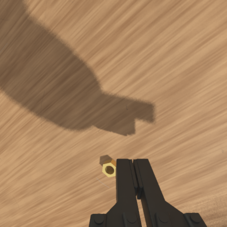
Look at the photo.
Is the robot's tool lined up with the nut, allowing 2 cm of error?
nope
Tell me how far into the scene the nut sits, measured from the camera.
16.5 cm
